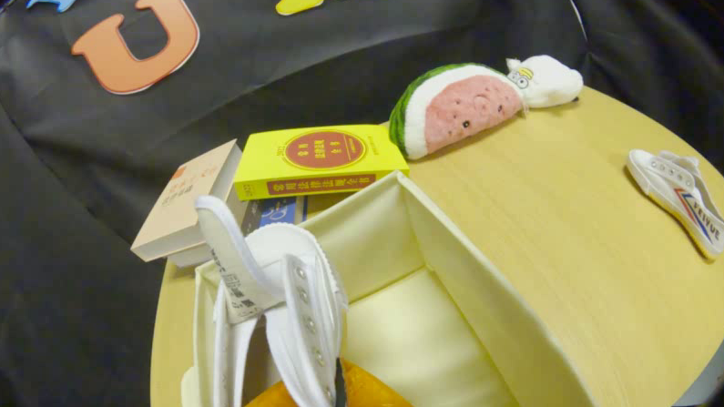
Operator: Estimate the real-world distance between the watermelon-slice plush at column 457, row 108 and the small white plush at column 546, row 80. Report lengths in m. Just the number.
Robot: 0.27
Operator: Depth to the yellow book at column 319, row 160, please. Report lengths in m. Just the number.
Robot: 0.45
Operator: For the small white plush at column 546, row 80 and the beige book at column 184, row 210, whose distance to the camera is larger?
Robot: small white plush
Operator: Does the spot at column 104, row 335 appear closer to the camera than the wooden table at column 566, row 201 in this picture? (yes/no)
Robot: no
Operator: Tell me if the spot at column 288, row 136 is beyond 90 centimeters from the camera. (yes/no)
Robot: no
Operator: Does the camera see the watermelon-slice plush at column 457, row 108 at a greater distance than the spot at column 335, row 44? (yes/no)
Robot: no
